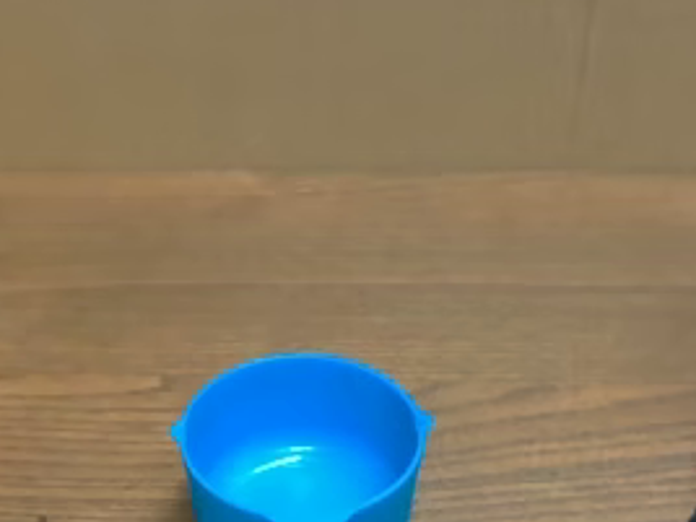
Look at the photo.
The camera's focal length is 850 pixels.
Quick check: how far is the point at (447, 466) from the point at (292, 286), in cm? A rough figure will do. 16 cm
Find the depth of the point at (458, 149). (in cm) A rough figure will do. 62 cm
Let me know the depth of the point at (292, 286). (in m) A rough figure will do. 0.48 m
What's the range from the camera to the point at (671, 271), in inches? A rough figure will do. 20 in
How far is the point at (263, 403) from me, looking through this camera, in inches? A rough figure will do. 13 in
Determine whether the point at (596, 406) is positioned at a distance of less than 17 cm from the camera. nope
